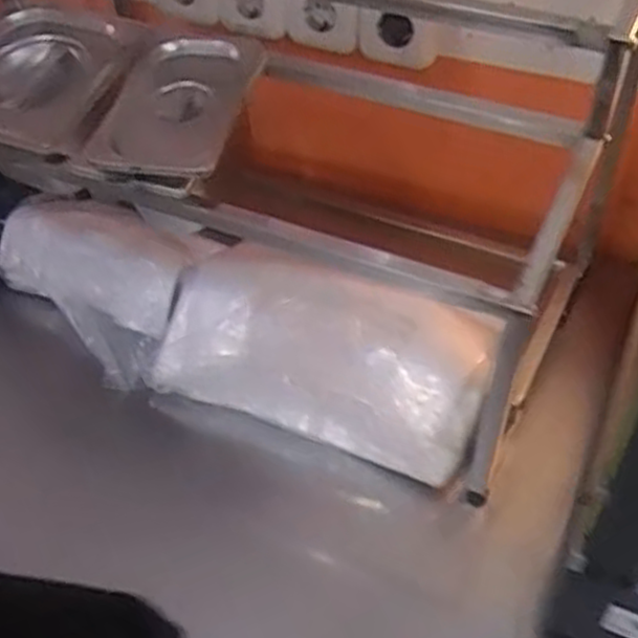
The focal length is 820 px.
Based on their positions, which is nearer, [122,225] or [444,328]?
[444,328]

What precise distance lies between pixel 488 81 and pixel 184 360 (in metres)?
0.420

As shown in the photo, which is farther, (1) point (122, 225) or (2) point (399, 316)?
(1) point (122, 225)

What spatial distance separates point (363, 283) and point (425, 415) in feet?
0.450

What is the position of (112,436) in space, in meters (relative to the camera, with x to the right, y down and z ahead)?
(-0.223, 0.127, 0.883)

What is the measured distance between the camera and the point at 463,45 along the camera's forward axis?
823mm

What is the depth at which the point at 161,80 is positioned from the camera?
73.0cm

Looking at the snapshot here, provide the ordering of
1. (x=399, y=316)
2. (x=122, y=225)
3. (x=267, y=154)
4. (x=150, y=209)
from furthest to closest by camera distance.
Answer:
(x=267, y=154), (x=122, y=225), (x=399, y=316), (x=150, y=209)

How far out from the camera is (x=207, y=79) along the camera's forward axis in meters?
0.720

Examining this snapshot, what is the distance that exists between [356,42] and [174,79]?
20.7 cm

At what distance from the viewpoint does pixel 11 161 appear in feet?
2.424

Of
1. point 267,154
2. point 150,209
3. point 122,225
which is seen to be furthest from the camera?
point 267,154

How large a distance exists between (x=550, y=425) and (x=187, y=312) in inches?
15.90

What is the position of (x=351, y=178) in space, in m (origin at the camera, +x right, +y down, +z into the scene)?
(0.042, -0.181, 1.059)

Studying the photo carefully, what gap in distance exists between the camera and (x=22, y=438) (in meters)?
0.888

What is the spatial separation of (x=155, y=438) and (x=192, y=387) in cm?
12.3

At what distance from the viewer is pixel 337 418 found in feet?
2.418

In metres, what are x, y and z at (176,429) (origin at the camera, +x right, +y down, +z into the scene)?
(-0.149, 0.115, 0.855)

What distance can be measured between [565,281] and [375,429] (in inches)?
9.74

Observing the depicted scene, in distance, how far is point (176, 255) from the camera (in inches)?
32.75

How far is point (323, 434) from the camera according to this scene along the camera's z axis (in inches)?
29.59

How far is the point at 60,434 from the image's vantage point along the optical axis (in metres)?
0.890
